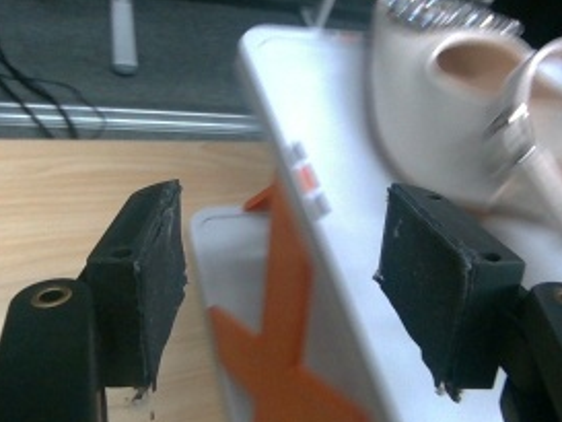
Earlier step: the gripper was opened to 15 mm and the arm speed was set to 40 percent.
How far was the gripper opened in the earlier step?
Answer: 15 mm
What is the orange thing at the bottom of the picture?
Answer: It looks like an orange upright support with a spread-out base, standing under the edge of a white shelf or tray.
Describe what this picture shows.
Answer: Two black gripper jaws reach toward a white tray-like surface with an orange support beneath it, a pale object with shiny trim on top, and a light wooden surface to the left.
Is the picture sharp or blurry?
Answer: The scene is rather blurry, while the black gripper jaws in the foreground are somewhat clearer.
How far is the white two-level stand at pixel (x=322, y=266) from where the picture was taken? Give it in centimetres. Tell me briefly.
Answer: 15.5 cm, roughly.
